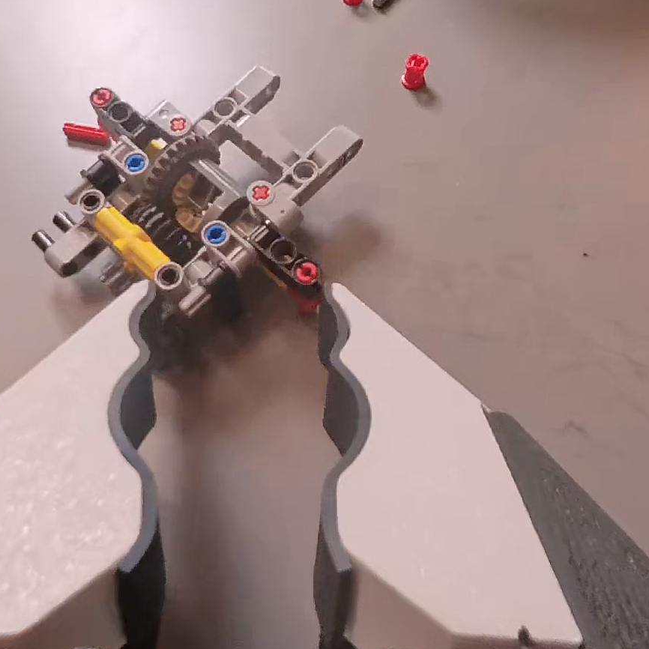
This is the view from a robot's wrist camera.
the point at (444, 185) z-depth: 7.6 inches
distance the point at (595, 608) to the small grey lego assembly at (194, 198): 5.2 inches
lens-to-small grey lego assembly at (194, 198) distance: 6.5 inches
Distance (the point at (92, 225), the point at (462, 186)): 4.4 inches
camera range to the point at (595, 608): 2.7 inches
lens-to-point at (462, 186) distance: 7.6 inches
d(the point at (444, 185), the point at (381, 296)): 1.7 inches
distance camera to the point at (381, 296): 6.9 inches
